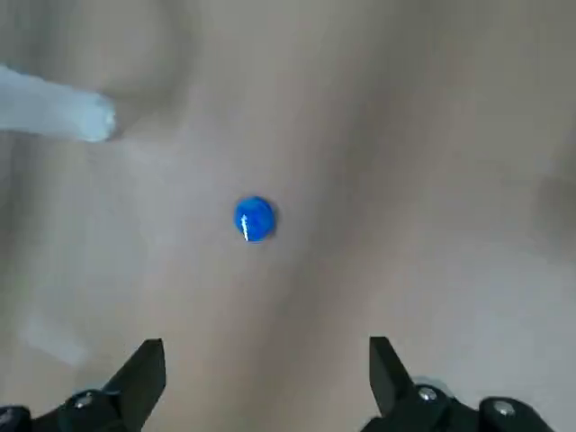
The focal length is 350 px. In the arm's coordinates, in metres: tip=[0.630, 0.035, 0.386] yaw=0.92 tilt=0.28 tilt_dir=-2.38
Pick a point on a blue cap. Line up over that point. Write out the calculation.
Blue cap: pixel (255, 218)
Spot straight below the gripper: (353, 236)
Gap right in the picture ≈ -0.140 m
Gap up in the picture ≈ 0.028 m
Picture right, in the arm's axes = (cos(yaw), sin(yaw)) = (cos(0.92), sin(0.92)) = (0.606, 0.796)
Picture up, in the arm's axes = (-sin(yaw), cos(yaw)) = (-0.796, 0.606)
Move = gap right × picture right + gap up × picture up = -0.140 × (0.606, 0.796) + 0.028 × (-0.796, 0.606) = (-0.107, -0.094) m
Target = tip + move = (0.630, 0.035) + (-0.107, -0.094) = (0.523, -0.059) m
Distance to move = √((-0.107)² + (-0.094)²) = 0.142 m
Already lined up (within 0.02 m)? 0.142 ≥ 0.02, so no
